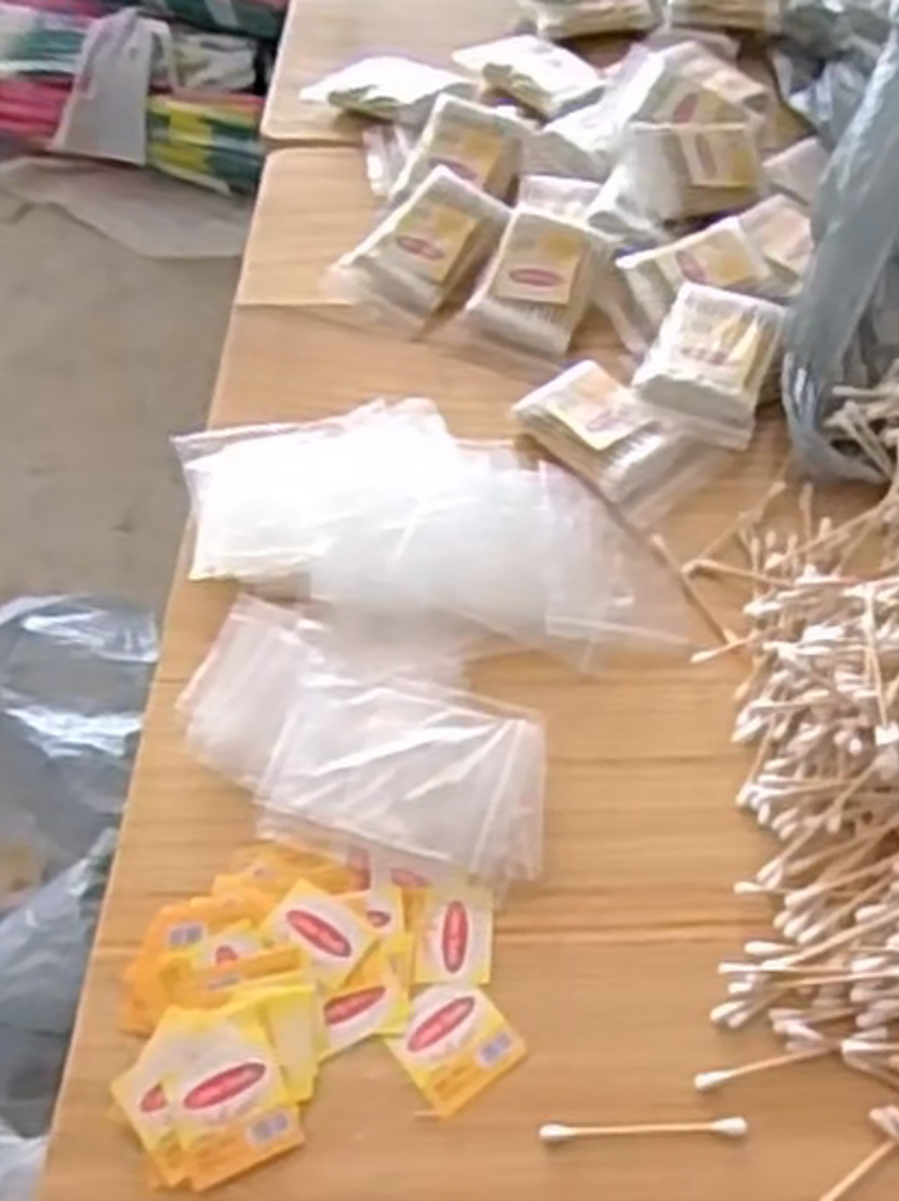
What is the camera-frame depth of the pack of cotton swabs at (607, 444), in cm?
64.1
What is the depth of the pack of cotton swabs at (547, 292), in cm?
69.8
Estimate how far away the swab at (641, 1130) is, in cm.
46.8
